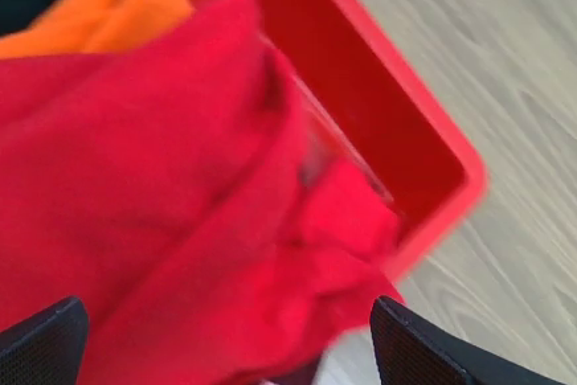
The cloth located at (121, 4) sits 14 centimeters from the gripper's fingertips.
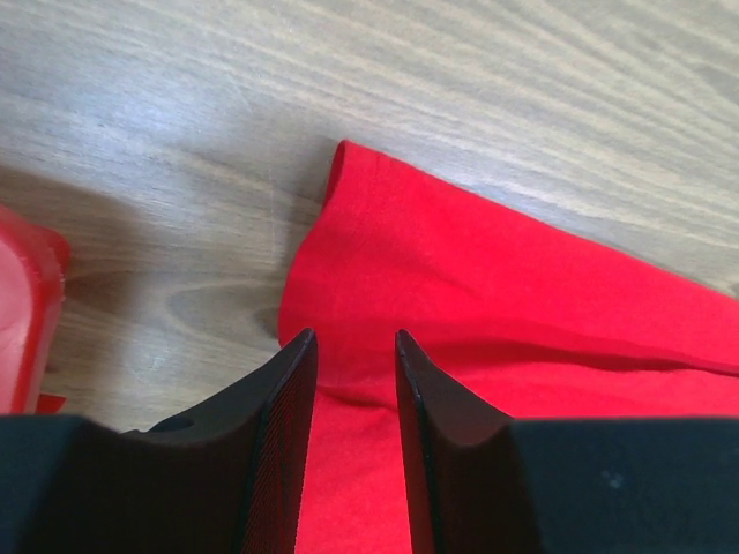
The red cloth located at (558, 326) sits 12 centimeters from the gripper's fingertips.
